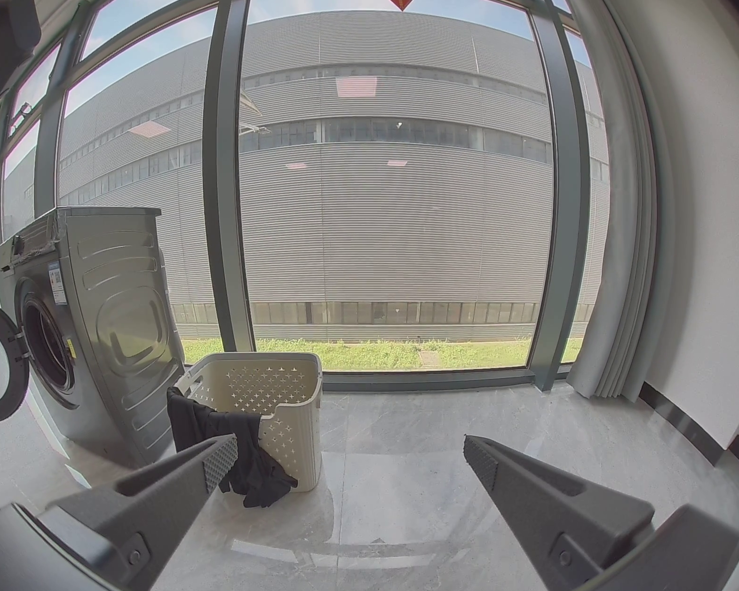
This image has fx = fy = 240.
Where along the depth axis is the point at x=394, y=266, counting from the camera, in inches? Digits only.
40.7
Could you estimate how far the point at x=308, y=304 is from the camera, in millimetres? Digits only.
1056
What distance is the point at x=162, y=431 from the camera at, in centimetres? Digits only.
59.9
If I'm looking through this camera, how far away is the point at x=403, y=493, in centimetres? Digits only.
58.1
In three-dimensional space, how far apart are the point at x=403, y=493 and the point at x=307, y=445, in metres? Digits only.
0.340
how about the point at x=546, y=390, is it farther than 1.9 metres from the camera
nope
